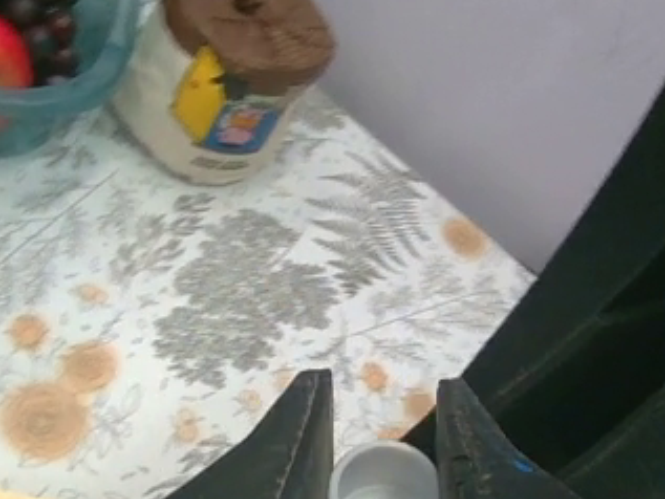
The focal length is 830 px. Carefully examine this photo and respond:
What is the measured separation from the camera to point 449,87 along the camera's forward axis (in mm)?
687

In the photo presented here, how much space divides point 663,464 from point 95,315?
422 millimetres

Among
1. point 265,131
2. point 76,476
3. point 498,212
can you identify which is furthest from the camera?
point 498,212

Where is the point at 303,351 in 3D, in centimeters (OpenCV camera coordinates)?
(-1.9, 6.8, 55.1)

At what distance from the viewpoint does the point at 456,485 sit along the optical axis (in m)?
0.094

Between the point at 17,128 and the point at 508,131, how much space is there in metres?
0.374

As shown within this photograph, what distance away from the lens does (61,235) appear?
1.726 ft

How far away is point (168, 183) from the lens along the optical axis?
1.926 feet

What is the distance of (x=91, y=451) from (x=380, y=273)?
25.5cm

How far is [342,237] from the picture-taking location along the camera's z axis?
2.055 feet

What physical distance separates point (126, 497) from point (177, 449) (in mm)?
40

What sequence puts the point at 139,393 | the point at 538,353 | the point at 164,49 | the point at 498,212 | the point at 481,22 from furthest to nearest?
the point at 498,212 > the point at 481,22 > the point at 164,49 > the point at 139,393 > the point at 538,353

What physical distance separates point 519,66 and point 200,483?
59.9cm

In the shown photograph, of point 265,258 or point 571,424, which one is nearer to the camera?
point 571,424

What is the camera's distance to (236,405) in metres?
0.506

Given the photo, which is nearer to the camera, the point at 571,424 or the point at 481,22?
the point at 571,424

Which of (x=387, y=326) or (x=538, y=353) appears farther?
(x=387, y=326)

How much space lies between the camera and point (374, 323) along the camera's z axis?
0.590 m

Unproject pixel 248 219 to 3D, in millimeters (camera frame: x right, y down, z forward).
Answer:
(-59, -21, 599)

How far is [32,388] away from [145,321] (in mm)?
81

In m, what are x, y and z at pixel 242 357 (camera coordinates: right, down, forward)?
(-0.057, 0.069, 0.527)

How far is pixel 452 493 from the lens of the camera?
0.089 m

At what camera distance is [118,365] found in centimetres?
49.0
